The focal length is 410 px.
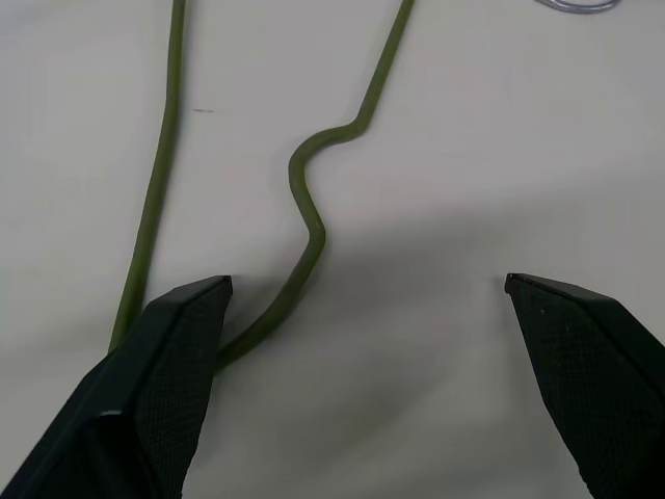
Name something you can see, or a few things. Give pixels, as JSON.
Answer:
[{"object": "wire hanger", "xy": [307, 219]}]

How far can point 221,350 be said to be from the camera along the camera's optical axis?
0.096 m

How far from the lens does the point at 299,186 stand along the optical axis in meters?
0.110

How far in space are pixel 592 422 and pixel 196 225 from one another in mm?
95

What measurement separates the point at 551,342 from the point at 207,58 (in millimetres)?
121

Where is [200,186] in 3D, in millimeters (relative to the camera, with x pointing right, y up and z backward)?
(-35, 17, -110)

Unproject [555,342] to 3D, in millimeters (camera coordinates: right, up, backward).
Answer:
(45, -19, -82)

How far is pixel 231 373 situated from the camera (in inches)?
3.70

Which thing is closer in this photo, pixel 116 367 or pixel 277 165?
pixel 116 367

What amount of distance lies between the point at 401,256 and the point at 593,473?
5.9 cm

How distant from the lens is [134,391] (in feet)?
0.191

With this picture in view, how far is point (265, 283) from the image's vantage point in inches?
4.05

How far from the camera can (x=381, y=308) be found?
10.4 centimetres

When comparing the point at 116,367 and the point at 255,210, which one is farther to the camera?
the point at 255,210

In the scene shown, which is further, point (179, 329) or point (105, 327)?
point (105, 327)

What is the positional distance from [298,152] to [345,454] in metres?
0.077

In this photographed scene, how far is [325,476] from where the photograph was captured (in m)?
0.088

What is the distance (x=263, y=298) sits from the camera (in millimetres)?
101
